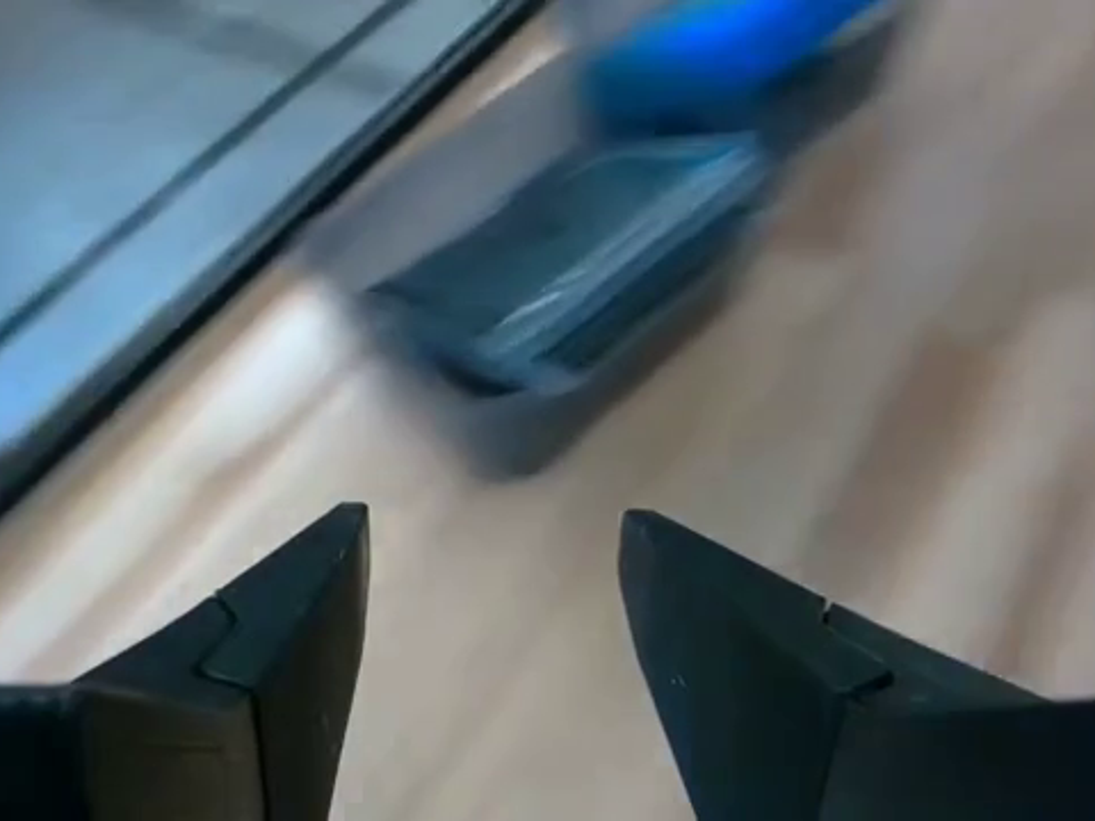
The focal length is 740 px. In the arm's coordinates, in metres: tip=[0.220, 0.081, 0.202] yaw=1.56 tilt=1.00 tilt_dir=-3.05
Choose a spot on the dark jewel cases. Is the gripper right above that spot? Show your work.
Dark jewel cases: at (603, 210)
Going straight down, the gripper lands at: (561, 795)
Error right in the picture ≈ 0.044 m
Error up in the picture ≈ 0.223 m
Picture right, in the arm's axes = (cos(yaw), sin(yaw)) = (cos(1.56), sin(1.56)) = (0.011, 1.000)
Picture up, in the arm's axes = (-sin(yaw), cos(yaw)) = (-1.000, 0.011)
Move = error right * picture right + error up * picture up = 0.044 * (0.011, 1.000) + 0.223 * (-1.000, 0.011) = (-0.223, 0.046) m
Goal = tip + move = (0.220, 0.081) + (-0.223, 0.046) = (-0.003, 0.127) m
Length of the move = sqrt((-0.223)^2 + 0.046^2) = 0.228 m
Lined up (within 0.02 m)? 0.228 >= 0.02, so no
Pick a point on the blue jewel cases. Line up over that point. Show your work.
Blue jewel cases: at (726, 35)
Going straight down, the gripper lands at: (561, 795)
Error right in the picture ≈ 0.120 m
Error up in the picture ≈ 0.330 m
Picture right, in the arm's axes = (cos(yaw), sin(yaw)) = (cos(1.56), sin(1.56)) = (0.011, 1.000)
Picture up, in the arm's axes = (-sin(yaw), cos(yaw)) = (-1.000, 0.011)
Move = error right * picture right + error up * picture up = 0.120 * (0.011, 1.000) + 0.330 * (-1.000, 0.011) = (-0.329, 0.124) m
Goal = tip + move = (0.220, 0.081) + (-0.329, 0.124) = (-0.109, 0.205) m
Length of the move = sqrt((-0.329)^2 + 0.124^2) = 0.352 m
Lined up to begin with (within 0.02 m)? 0.352 >= 0.02, so no
